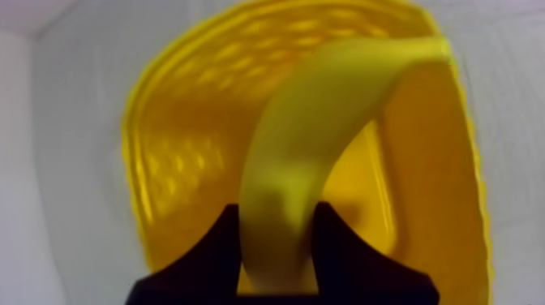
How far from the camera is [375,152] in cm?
23.7

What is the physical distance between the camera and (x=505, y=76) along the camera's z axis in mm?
211

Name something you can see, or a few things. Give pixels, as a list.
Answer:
- banana [324, 130]

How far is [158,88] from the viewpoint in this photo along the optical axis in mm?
184

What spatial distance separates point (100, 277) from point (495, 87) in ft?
1.570

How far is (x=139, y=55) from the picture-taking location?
30.3 centimetres

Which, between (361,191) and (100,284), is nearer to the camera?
(361,191)

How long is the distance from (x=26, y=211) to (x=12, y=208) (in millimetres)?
26

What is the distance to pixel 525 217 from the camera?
0.674ft

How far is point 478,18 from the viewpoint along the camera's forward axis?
216 millimetres

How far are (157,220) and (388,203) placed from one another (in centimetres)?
17.1

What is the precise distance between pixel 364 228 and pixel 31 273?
0.468 metres

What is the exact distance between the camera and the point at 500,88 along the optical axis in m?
0.213

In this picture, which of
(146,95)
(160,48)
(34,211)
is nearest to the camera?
(146,95)

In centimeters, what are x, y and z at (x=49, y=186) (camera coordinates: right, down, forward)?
(-31.4, 4.6, 35.8)

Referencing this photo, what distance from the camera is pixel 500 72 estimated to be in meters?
0.212

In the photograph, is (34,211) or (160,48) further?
(34,211)

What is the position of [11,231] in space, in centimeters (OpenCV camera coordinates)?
(-38.5, 11.4, 33.3)
